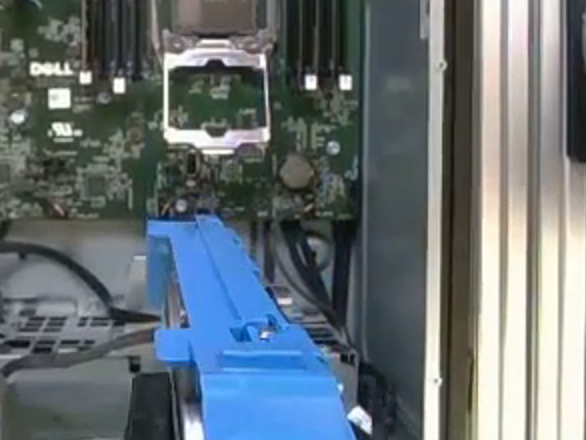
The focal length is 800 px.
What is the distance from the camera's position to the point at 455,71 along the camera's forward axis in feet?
1.17

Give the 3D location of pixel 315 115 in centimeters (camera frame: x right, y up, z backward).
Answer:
(1.3, 6.6, -50.3)

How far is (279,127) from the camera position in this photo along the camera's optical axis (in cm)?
50.0

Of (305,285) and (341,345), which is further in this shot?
(305,285)

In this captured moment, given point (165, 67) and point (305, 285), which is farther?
point (305, 285)

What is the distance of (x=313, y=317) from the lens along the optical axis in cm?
52.2

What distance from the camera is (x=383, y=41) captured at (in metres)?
0.47

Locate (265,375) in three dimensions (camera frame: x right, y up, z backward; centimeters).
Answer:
(-0.4, -2.3, -11.9)

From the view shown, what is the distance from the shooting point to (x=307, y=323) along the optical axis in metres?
0.51

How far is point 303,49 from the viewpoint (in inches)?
19.36

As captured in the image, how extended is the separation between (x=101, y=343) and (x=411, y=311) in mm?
165

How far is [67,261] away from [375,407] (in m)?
0.20

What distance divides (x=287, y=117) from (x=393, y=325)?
0.479 ft

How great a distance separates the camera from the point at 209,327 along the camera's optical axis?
0.14 meters

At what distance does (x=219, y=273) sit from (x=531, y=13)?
437 mm

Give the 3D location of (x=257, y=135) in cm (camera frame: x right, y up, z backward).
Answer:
(-2.1, 5.0, -46.5)

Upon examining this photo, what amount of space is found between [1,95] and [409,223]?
255 millimetres

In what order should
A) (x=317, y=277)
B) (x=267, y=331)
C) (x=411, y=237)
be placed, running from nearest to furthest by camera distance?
(x=267, y=331) < (x=411, y=237) < (x=317, y=277)

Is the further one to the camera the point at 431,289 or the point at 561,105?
the point at 561,105

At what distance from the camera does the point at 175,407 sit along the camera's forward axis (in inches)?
5.20

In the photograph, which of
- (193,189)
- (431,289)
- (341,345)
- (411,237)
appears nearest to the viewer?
(431,289)

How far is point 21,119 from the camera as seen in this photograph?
0.46m

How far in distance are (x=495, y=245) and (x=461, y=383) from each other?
20.6 cm
